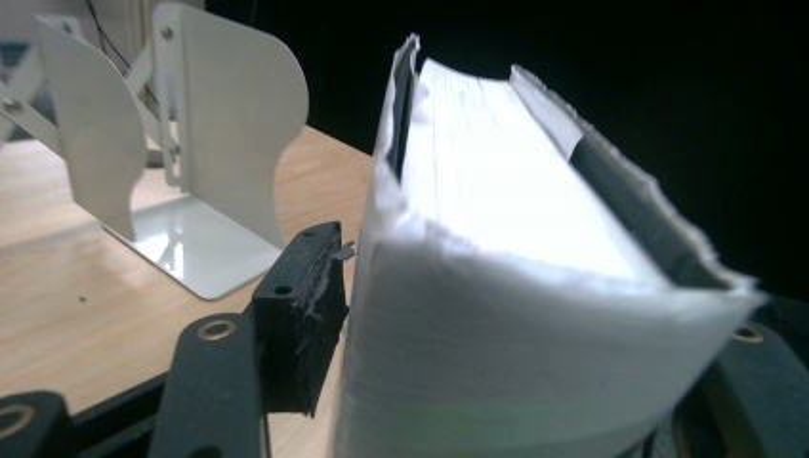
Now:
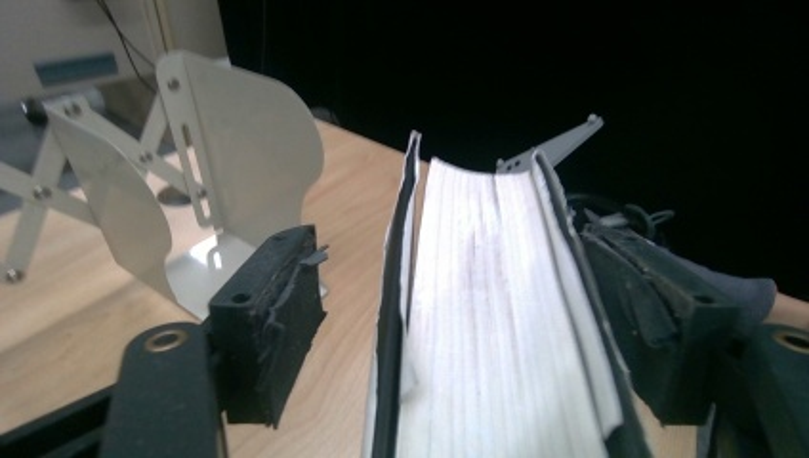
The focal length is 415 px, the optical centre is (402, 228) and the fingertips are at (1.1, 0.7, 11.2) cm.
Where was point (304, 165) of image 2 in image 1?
[286, 121]
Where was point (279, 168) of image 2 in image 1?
[260, 126]
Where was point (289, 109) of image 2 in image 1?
[281, 66]
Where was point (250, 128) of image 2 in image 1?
[238, 83]
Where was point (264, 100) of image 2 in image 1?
[257, 55]
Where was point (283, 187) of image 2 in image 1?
[259, 151]
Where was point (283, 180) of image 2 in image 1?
[261, 142]
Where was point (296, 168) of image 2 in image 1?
[276, 128]
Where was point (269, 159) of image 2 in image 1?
[252, 116]
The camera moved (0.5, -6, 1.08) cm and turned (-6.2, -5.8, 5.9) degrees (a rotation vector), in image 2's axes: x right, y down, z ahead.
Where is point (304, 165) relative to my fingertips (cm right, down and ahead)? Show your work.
In image 1: (286, 121)
Lens distortion: small
Corrected for the turn = (286, 121) rotated by (6.2, 5.8, -5.9) degrees = (314, 86)
Parallax in y = 86 - 165 = -79 px
Pixels from centre = 86 - 228 = -142 px
Depth = (focal length * move down - pixels from centre * move ahead) / parallax = (415 * (-6) - (-142) * 1.08) / (-79) = (-2490 - (-153.36)) / (-79) = -2336.64 / (-79) = 29.6 cm
Right of the camera = (x - centre x) * depth / focal length = (304 - 402) * 29.6 / 415 = -7.0 cm
Down from the camera = (y - centre y) * depth / focal length = (165 - 228) * 29.6 / 415 = -4.5 cm
From the fingertips = (right, down, depth) - fingertips = (-7.0, -4.5, 29.6) - (1.1, 0.7, 11.2) = (-8.1, -5.2, 18.4) cm
If I closed now, would that point be between the fingertips? no
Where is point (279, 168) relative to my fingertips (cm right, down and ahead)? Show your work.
In image 1: (260, 126)
Lens distortion: small
Corrected for the turn = (260, 126) rotated by (6.2, 5.8, -5.9) degrees = (290, 94)
Parallax in y = 94 - 168 = -74 px
Pixels from centre = 94 - 228 = -134 px
Depth = (focal length * move down - pixels from centre * move ahead) / parallax = (415 * (-6) - (-134) * 1.08) / (-74) = (-2490 - (-144.72)) / (-74) = -2345.28 / (-74) = 31.7 cm
Right of the camera = (x - centre x) * depth / focal length = (279 - 402) * 31.7 / 415 = -9.4 cm
Down from the camera = (y - centre y) * depth / focal length = (168 - 228) * 31.7 / 415 = -4.6 cm
From the fingertips = (right, down, depth) - fingertips = (-9.4, -4.6, 31.7) - (1.1, 0.7, 11.2) = (-10.5, -5.3, 20.5) cm
If I closed now, would that point be between the fingertips? no
